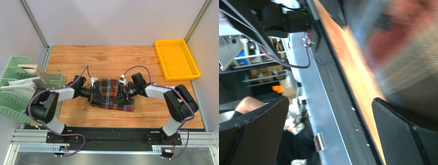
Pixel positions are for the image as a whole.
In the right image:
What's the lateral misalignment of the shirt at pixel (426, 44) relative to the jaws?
Right: 3.5 inches.
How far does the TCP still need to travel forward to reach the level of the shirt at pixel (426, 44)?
1.2 inches.
